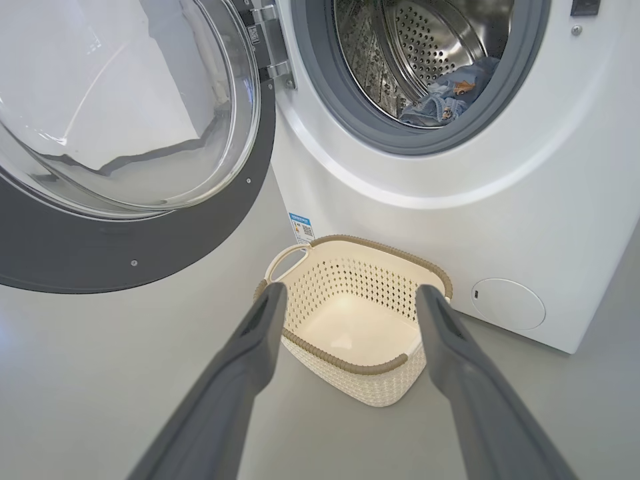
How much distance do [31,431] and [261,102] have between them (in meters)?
0.634

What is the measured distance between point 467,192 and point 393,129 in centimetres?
14.0

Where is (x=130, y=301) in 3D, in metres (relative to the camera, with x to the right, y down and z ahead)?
(-0.428, 0.140, 0.761)

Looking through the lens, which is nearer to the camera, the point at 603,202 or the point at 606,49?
the point at 606,49

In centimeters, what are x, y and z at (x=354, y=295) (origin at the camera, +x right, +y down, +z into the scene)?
(6.4, 10.2, 60.8)

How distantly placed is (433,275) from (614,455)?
0.933ft

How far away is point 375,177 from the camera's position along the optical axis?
0.485 meters

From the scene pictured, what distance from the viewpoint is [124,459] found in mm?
461

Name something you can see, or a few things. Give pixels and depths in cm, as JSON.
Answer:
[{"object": "clothes", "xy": [448, 93], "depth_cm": 43.7}, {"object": "steel drum", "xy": [441, 33], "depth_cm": 57.2}, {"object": "hinge", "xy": [275, 67], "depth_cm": 46.3}]

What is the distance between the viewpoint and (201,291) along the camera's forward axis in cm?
73.5

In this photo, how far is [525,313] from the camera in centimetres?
42.3

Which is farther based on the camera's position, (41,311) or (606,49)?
(41,311)

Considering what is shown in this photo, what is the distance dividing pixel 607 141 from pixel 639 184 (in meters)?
0.049

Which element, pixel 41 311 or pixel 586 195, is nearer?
pixel 586 195

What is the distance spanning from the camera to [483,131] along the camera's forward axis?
13.74 inches

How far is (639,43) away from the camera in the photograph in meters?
0.215

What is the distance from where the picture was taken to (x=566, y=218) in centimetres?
32.0

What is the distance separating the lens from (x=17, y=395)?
59.8cm
